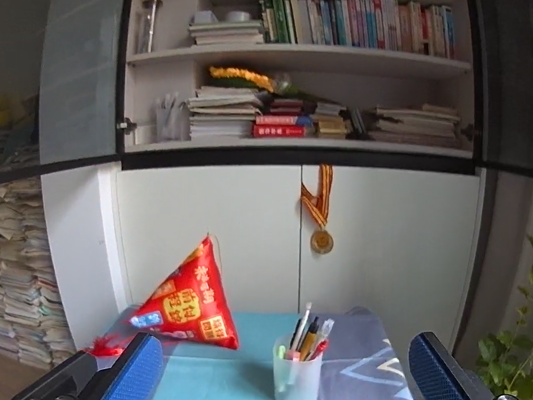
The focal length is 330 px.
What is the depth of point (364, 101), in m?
1.05
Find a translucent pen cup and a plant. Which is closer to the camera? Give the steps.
Translucent pen cup: at (296, 379), depth ≈ 41.7 cm
Plant: at (514, 365), depth ≈ 51.8 cm
Comparison: 41.7 < 51.8
Closer: translucent pen cup
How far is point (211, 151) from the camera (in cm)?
81.8
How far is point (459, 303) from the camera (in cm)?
92.6
